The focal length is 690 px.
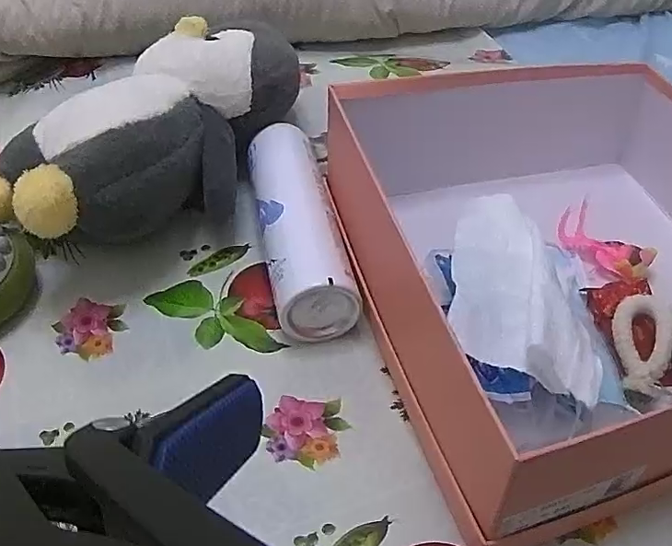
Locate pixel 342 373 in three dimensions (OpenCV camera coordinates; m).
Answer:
(0.004, 0.069, 0.475)

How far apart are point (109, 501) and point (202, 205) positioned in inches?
19.30

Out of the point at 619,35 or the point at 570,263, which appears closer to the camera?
the point at 570,263

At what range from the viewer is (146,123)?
0.484 meters

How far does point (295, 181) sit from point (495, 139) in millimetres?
187

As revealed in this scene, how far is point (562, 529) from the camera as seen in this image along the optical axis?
369mm

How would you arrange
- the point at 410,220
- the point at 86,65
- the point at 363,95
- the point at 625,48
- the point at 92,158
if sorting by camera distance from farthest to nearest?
the point at 625,48
the point at 86,65
the point at 410,220
the point at 363,95
the point at 92,158

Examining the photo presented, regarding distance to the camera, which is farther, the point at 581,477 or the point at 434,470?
the point at 434,470

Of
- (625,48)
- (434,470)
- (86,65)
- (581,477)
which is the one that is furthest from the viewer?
(625,48)

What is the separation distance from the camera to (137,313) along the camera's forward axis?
19.87 inches

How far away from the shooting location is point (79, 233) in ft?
1.548

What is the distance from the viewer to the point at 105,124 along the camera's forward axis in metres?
0.478

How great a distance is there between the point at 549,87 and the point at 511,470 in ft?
1.270

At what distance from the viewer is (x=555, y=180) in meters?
0.628

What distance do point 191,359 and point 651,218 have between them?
422 mm

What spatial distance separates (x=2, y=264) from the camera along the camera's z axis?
0.474 meters

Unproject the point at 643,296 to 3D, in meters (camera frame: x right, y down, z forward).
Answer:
(0.223, 0.020, 0.468)

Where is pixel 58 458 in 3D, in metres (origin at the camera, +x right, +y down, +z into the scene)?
(-0.043, 0.028, 0.096)

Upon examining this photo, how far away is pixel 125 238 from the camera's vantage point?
49.3 cm

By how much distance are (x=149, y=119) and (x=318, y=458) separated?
267mm

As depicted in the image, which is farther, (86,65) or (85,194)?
(86,65)

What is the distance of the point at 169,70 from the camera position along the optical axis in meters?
0.554

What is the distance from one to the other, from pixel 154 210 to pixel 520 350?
0.275m
